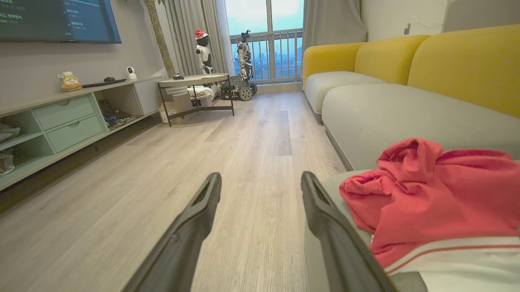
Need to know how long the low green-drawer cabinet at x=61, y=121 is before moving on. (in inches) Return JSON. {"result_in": 13.3}
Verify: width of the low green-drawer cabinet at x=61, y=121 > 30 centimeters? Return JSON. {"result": false}
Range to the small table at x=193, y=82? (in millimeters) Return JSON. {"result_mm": 2011}
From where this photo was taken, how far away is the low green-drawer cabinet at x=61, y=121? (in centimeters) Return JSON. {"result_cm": 127.7}
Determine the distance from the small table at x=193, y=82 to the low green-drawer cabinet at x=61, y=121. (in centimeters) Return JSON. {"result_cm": 107.3}
